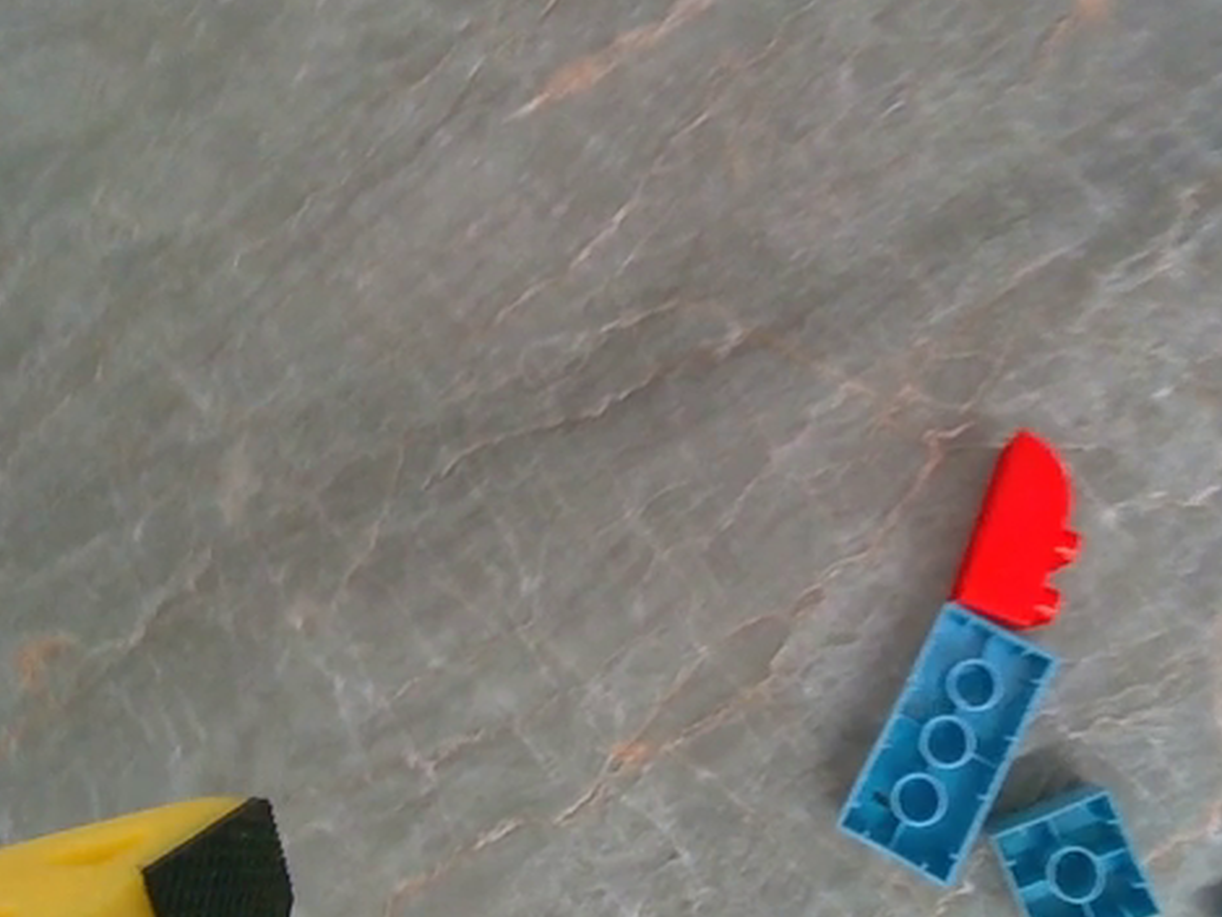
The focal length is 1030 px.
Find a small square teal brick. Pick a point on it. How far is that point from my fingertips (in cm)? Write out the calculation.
Where the fingertips would meet: at (779, 850), depth ~ 9.4 cm
Small square teal brick: at (1074, 868), depth ~ 25.5 cm
Ahead = object depth - fingertip depth = 25.5 - 9.4 = 16.1 cm
Right of the fingertips ~ 7.6 cm
Down from the fingertips ~ 6.5 cm
Total distance = sqrt(ahead**2 + right**2 + down**2) = sqrt(16.1**2 + 7.6**2 + 6.5**2) = 19.0 cm
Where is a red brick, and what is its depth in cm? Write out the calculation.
Position in the image: (1020, 532)
Opposite edges: (997, 620), (1057, 451)
Span in the image = sqrt((1057 - 997)**2 + (620 - 451)**2) = 179 px
Real span ~ 4.6 cm
Depth = focal length * real span / span in the image = 1030 * 4.6 / 179 = 26.5 cm
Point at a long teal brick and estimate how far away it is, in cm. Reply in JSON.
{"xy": [949, 743], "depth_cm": 26.3}
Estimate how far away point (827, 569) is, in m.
0.291
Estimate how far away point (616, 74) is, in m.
0.324
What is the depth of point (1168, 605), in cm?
28.2
